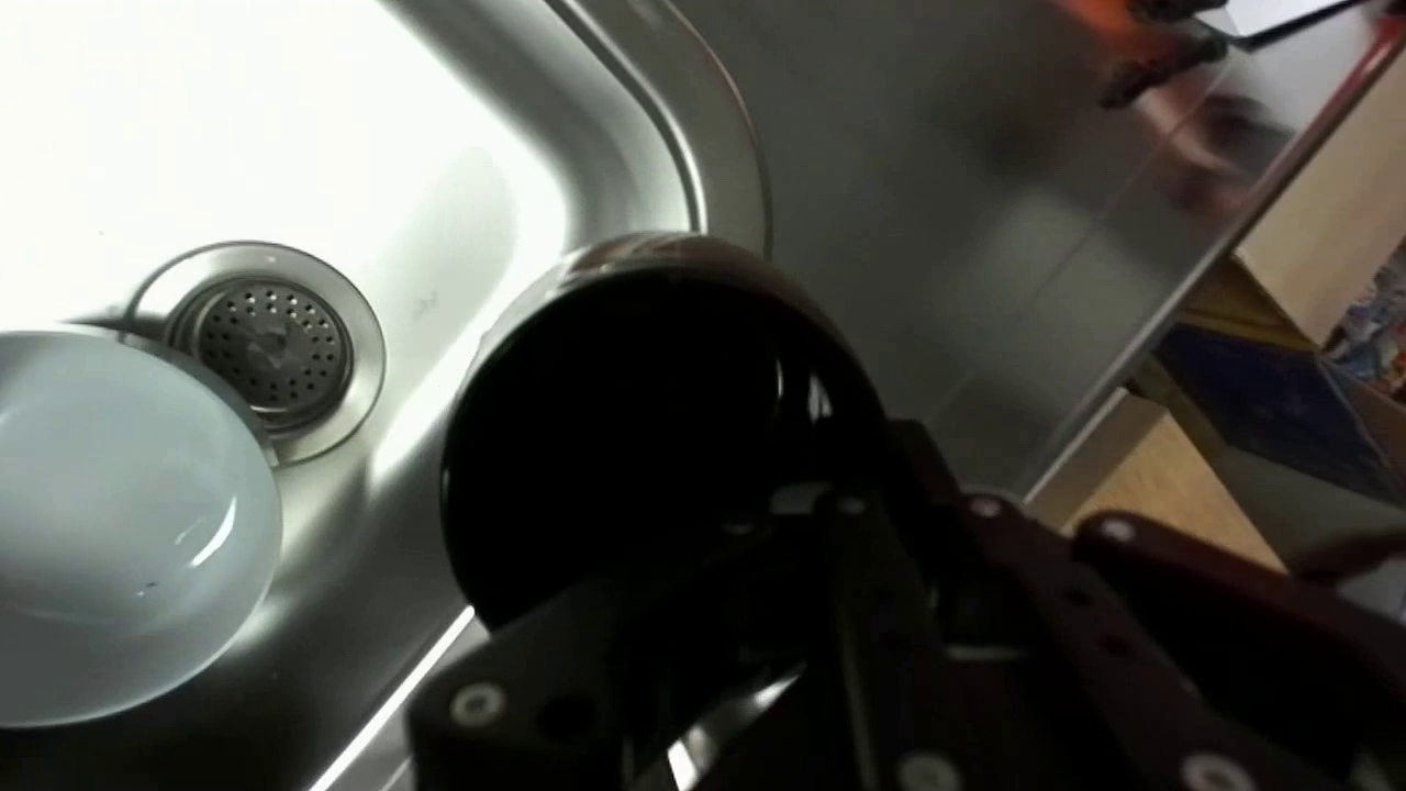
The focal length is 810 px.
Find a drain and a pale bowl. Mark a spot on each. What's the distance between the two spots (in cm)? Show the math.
Drain: at (269, 340), depth ~ 40.8 cm
Pale bowl: at (120, 528), depth ~ 40.9 cm
Difference in the image plane ~ 12.2 cm
Depth difference = 40.9 - 40.8 = 0.1 cm
Straight-line distance = sqrt(difference in the image plane**2 + depth difference**2) = sqrt(12.2**2 + 0.1**2) = 12.2 cm
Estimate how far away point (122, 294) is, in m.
0.382
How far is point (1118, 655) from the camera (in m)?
0.087
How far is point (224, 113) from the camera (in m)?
0.376
